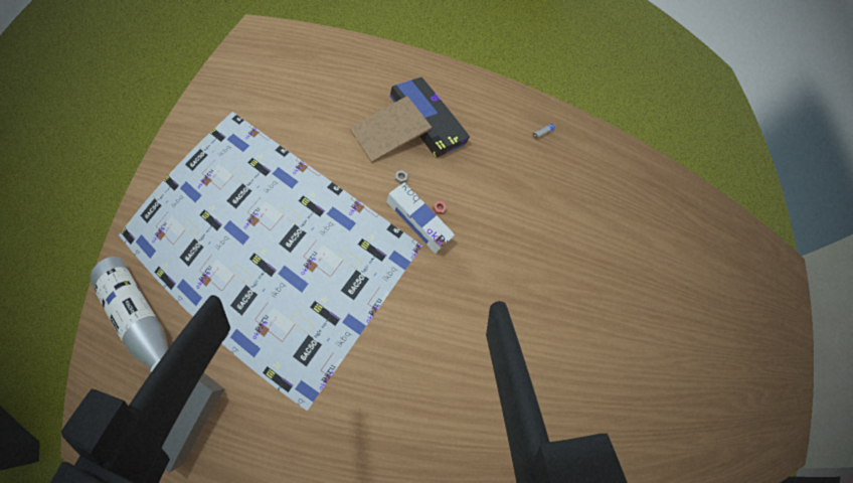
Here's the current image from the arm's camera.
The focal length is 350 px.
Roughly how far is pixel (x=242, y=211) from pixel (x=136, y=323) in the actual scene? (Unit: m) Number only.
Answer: 0.165
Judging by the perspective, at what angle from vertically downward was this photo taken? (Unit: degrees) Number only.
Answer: 23
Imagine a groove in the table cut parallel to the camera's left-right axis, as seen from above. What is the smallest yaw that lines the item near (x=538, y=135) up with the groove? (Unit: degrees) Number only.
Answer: 36
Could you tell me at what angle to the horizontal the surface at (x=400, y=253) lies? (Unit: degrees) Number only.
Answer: 0
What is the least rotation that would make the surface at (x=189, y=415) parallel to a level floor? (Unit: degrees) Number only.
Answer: 0
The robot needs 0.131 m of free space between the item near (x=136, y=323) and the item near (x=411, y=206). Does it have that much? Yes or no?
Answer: yes
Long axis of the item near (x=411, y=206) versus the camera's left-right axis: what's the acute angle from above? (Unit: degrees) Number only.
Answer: 45
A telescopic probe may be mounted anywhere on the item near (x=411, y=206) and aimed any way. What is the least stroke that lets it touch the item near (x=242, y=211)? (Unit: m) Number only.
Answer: 0.004
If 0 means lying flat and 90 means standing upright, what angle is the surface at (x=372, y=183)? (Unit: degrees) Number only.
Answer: 0
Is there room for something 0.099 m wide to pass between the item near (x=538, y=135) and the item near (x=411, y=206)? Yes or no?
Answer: yes
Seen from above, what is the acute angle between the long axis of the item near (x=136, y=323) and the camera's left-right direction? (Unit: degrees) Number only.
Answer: 43
